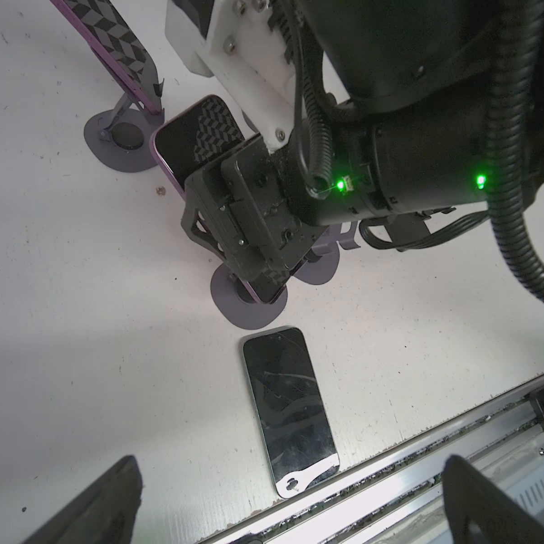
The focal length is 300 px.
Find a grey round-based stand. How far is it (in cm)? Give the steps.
Location: (248, 314)
Opposite edges: (210, 287), (278, 315)
Size in pixels = √((278 − 210)² + (315 − 287)²) = 74 px
Real size ≈ 8.1 cm
Distance = focal length × real size / size in pixels = 300 × 8.1 / 74 = 32.8 cm
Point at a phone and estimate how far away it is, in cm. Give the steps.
Location: (290, 406)
Opposite edges: (259, 420), (322, 403)
Size in pixels = √((322 − 259)² + (420 − 403)²) = 65 px
Real size ≈ 6.9 cm
Distance = focal length × real size / size in pixels = 300 × 6.9 / 65 = 31.8 cm
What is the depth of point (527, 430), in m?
0.41
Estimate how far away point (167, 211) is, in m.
0.34
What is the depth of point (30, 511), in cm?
23.1
